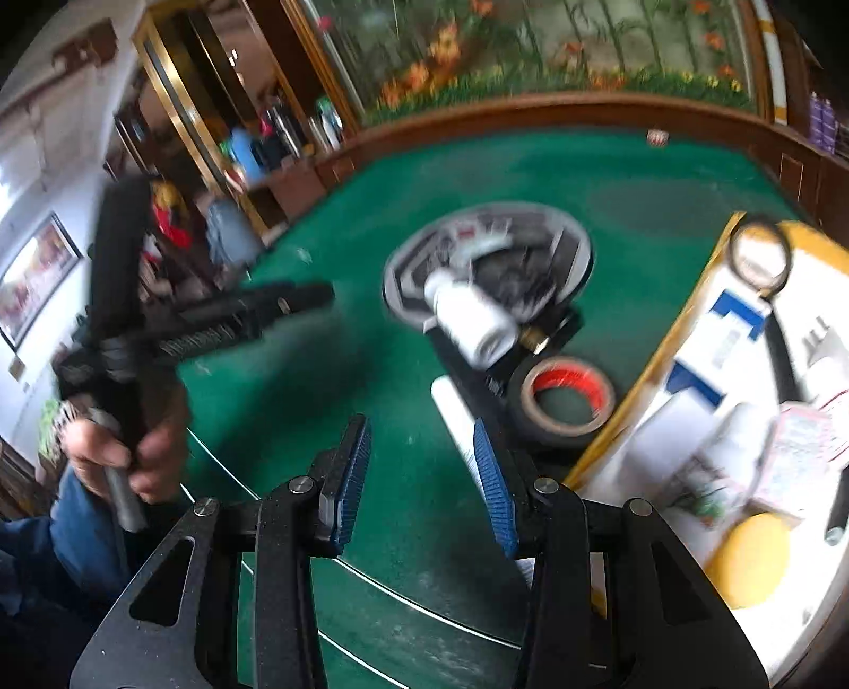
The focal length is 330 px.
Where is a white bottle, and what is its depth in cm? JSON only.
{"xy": [470, 317], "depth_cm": 19.3}
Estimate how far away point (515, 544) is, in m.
0.063
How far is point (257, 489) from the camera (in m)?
0.200
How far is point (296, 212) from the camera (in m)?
1.682
